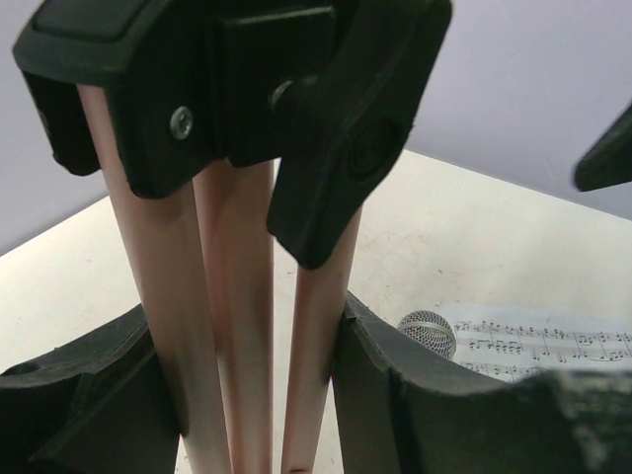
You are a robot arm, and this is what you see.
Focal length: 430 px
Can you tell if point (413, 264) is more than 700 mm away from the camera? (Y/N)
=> N
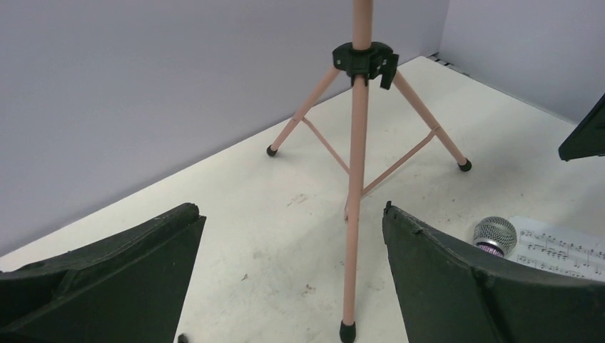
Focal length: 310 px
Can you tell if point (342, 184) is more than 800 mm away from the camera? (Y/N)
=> N
